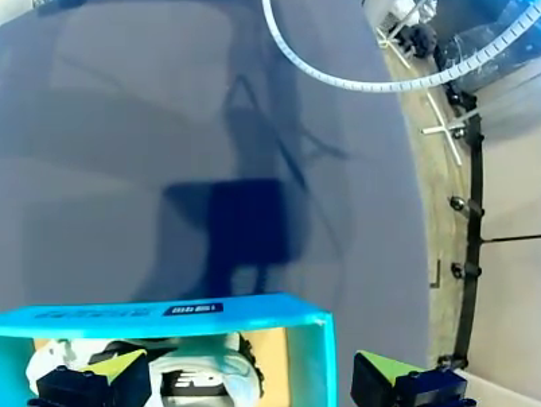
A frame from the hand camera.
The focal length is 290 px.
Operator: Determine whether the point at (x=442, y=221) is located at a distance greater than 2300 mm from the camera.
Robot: nope
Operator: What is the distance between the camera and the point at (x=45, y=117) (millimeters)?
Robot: 326
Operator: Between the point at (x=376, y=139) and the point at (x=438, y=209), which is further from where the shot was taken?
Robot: point at (x=438, y=209)
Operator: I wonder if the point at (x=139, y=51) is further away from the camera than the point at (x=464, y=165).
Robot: nope
